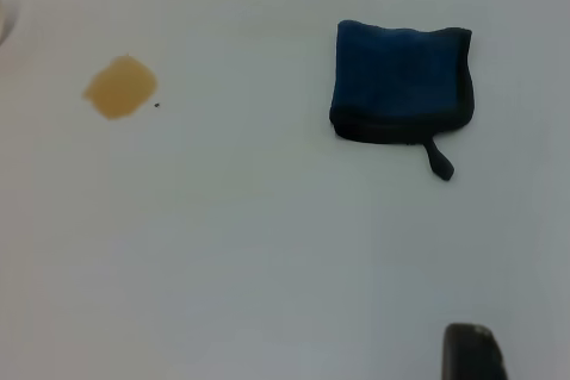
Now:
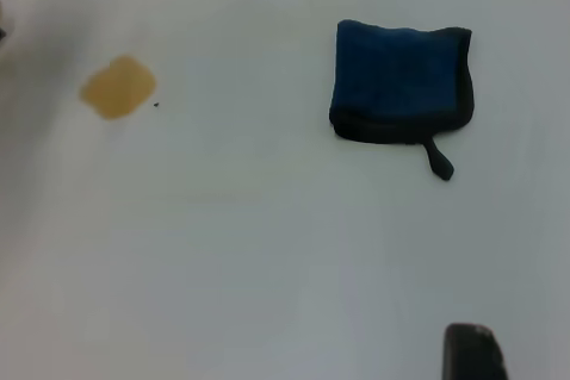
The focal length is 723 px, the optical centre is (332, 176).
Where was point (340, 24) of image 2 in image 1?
[340, 24]
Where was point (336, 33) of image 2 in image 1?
[337, 34]
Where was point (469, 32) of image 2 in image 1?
[469, 33]
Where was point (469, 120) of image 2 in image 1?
[469, 120]
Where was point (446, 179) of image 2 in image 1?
[446, 179]
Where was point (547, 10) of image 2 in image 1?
[548, 10]
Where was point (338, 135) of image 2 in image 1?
[338, 135]
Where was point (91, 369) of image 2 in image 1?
[91, 369]
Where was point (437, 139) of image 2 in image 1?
[437, 140]
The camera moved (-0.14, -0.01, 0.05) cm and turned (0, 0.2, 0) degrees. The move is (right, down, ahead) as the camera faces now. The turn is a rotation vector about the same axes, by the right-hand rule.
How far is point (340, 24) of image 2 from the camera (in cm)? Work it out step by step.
Match in image 1: (340, 24)
Lens distortion: small
With the camera's turn undone = (340, 24) rotated by (0, -0.2, 0) degrees = (337, 24)
Shift in x = 337 - 340 = -3 px, too small to triangulate
Depth by eye ≈ 62.1 cm
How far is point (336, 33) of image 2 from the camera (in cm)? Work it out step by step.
Match in image 1: (337, 34)
Lens distortion: small
With the camera's turn undone = (337, 34) rotated by (0, -0.2, 0) degrees = (334, 34)
Shift in x = 334 - 336 = -2 px, too small to triangulate
Depth by eye ≈ 61.3 cm
